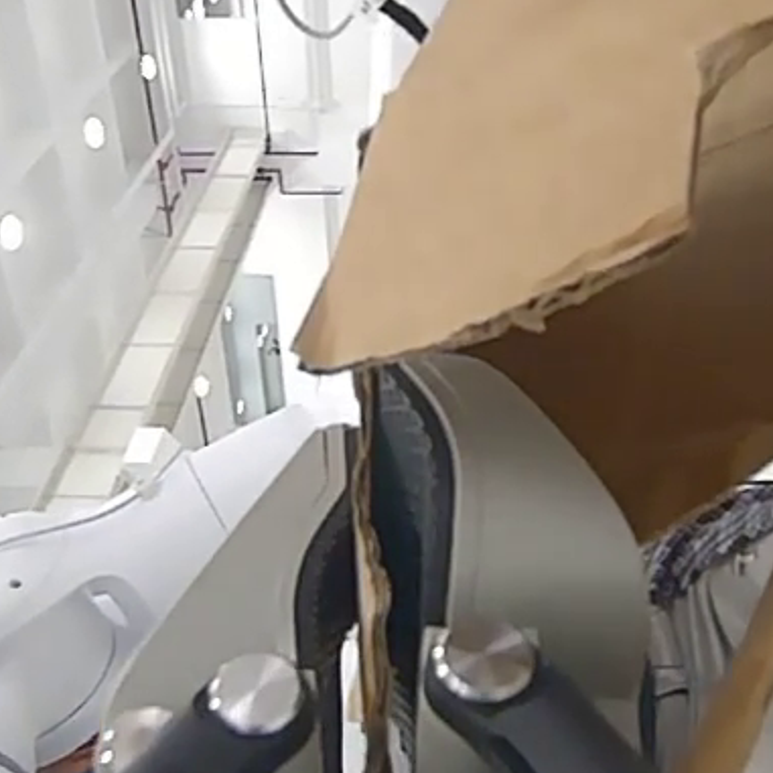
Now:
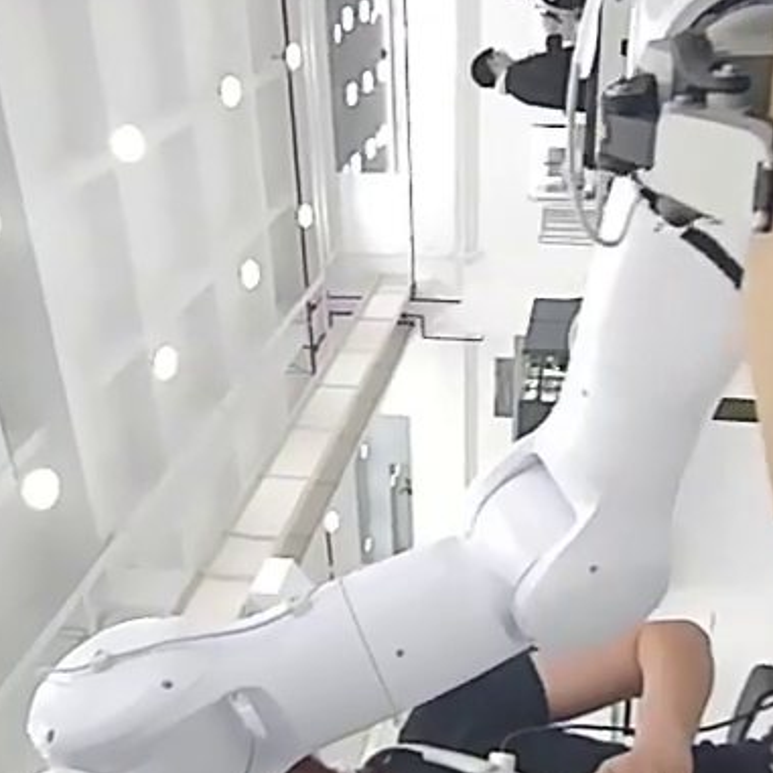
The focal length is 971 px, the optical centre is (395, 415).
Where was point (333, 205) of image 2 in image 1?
[178, 54]
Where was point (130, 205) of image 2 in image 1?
out of view
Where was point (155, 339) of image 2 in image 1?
out of view
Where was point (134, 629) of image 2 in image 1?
out of view
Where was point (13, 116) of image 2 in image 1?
out of view
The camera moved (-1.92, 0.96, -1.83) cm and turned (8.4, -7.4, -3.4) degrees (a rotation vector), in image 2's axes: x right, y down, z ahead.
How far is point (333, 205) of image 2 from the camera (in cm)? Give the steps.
Same point in image 1: (178, 54)
Lens distortion: small
Without the rotation = (178, 54) rotated by (-8.4, 7.4, 3.4) degrees = (329, 206)
Shift in x = 329 - 333 = -4 px, too small to triangulate
Estimated depth ≈ 726.3 cm
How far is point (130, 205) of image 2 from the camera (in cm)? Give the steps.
Same point in image 1: out of view, so can't triangulate
Estimated depth ≈ 598.8 cm
